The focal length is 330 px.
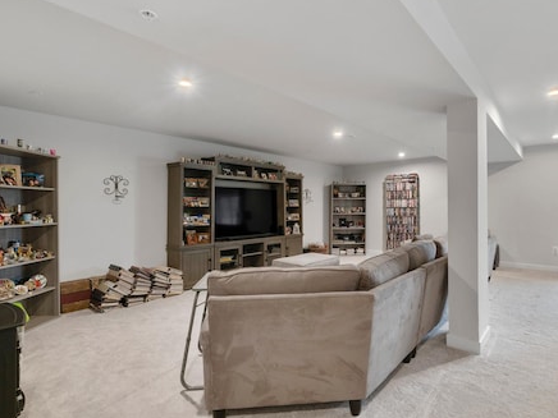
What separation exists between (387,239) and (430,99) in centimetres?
527

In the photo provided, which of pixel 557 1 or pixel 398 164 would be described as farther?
pixel 398 164

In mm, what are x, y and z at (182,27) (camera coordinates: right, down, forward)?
(-468, -919, 1756)

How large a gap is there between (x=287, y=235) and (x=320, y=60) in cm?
468

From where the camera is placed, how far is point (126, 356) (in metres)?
2.77

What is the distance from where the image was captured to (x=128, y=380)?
2370mm

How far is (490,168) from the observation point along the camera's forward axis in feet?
18.9

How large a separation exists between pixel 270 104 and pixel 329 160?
4039 millimetres

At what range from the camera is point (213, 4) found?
153cm

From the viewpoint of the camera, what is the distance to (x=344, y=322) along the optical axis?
172 centimetres

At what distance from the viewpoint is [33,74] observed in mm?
2974

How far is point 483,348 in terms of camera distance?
95.3 inches

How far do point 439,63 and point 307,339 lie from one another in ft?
5.86

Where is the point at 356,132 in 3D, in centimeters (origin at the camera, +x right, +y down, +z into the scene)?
(116, -112, 465)

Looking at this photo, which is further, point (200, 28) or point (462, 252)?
point (462, 252)

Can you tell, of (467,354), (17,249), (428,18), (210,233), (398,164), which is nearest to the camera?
(428,18)

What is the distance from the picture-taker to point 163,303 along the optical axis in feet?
13.8

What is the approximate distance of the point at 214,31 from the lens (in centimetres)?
177

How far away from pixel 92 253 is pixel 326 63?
378 cm

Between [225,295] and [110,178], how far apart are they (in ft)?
11.3

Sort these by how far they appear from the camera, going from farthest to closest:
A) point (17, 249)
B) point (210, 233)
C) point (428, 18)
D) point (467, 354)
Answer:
point (210, 233) → point (17, 249) → point (467, 354) → point (428, 18)

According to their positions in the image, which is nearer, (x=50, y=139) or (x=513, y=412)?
(x=513, y=412)

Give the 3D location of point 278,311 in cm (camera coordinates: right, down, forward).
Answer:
(1, 54, 172)
